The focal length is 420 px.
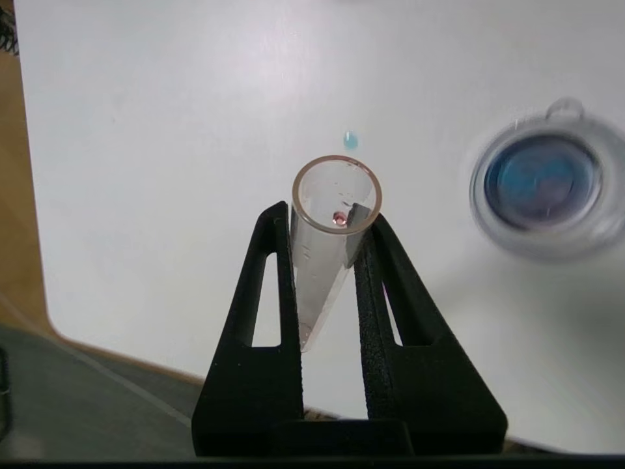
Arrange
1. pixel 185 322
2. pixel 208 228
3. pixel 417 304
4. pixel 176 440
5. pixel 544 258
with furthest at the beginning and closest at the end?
pixel 176 440
pixel 185 322
pixel 208 228
pixel 544 258
pixel 417 304

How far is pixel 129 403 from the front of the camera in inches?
66.27

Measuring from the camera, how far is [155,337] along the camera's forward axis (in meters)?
0.432

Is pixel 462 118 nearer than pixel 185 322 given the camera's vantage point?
Yes

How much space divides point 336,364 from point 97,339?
0.905 feet

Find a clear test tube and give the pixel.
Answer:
(329, 255)

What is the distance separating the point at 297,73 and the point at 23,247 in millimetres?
1651

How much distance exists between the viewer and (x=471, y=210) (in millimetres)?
313

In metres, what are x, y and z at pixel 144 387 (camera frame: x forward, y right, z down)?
(1.643, -0.675, 0.612)

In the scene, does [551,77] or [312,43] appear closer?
[551,77]

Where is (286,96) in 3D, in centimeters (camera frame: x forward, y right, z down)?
(33.0, -2.1, -10.9)

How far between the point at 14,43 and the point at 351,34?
134.5 cm

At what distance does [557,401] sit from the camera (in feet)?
1.075

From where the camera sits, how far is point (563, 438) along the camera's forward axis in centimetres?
33.3

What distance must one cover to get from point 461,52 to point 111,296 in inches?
15.59

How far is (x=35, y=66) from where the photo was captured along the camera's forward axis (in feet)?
1.287

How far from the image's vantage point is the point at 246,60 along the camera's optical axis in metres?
0.332

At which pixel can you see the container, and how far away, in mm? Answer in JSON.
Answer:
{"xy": [554, 186], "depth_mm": 294}

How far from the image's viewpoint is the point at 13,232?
1.533 m
